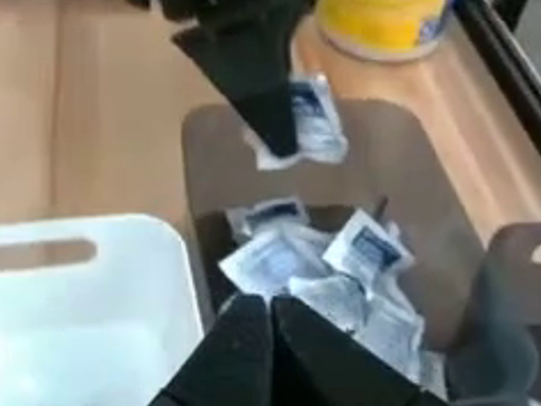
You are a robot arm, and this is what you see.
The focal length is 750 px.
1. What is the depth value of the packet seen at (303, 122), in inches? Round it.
14 inches
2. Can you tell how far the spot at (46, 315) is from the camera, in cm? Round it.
38 centimetres
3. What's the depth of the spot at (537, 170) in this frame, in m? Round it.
0.55 metres
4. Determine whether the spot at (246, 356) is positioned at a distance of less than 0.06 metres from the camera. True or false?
false
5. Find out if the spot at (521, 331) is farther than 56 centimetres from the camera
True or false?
false
